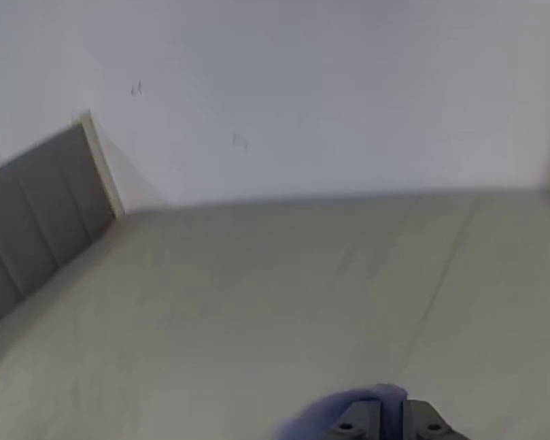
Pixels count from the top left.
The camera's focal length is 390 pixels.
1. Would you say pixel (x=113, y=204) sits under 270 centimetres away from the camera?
Yes
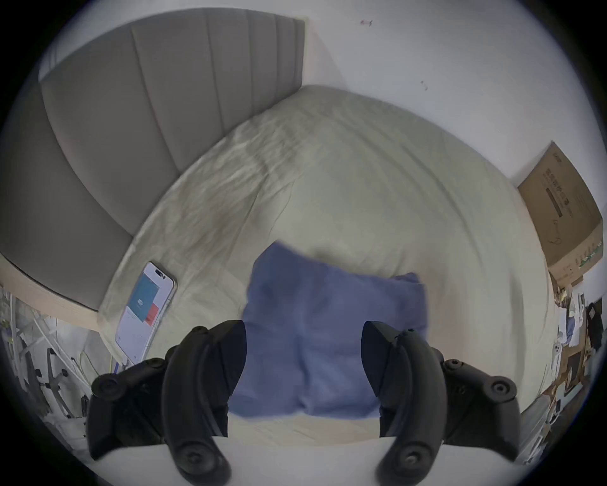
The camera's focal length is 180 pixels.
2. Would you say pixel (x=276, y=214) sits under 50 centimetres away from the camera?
Yes
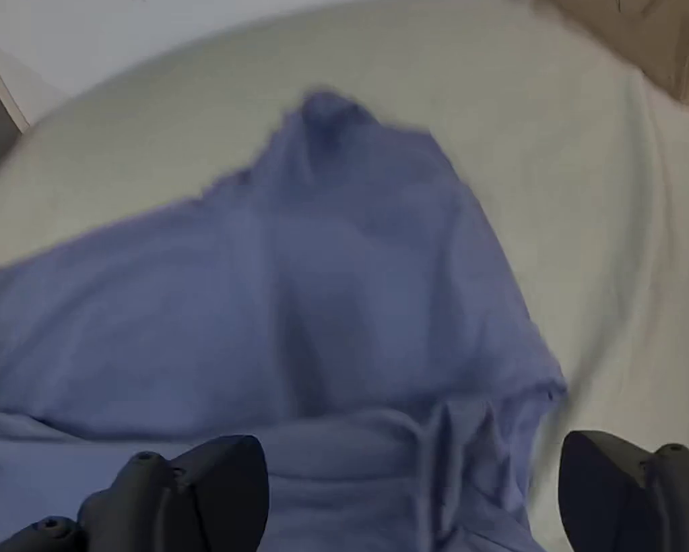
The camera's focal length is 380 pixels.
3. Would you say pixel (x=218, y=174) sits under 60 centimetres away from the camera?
Yes
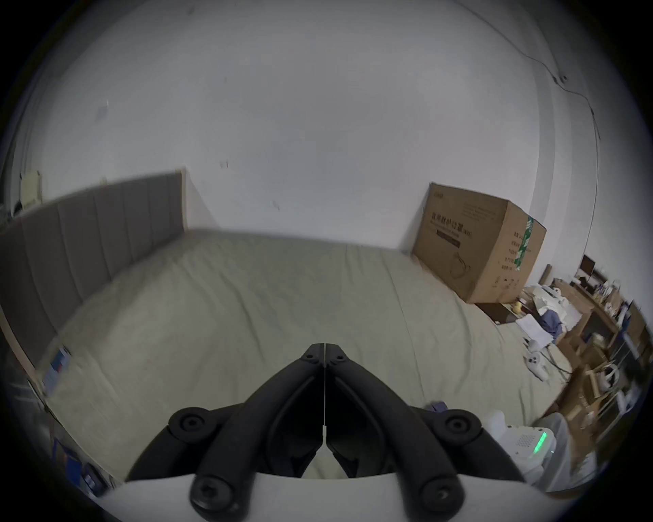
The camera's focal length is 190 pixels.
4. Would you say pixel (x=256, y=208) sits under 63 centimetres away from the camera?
No
